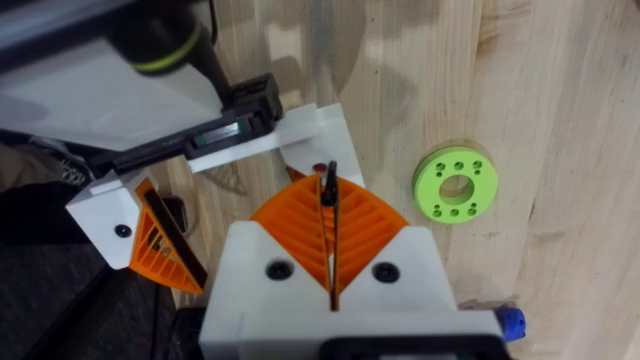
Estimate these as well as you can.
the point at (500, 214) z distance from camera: 42.6 cm
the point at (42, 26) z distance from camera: 7.6 cm
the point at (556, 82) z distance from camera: 36.2 cm
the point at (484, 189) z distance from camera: 39.0 cm
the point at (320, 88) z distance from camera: 36.7 cm
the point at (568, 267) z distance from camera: 45.8 cm
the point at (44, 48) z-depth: 7.9 cm
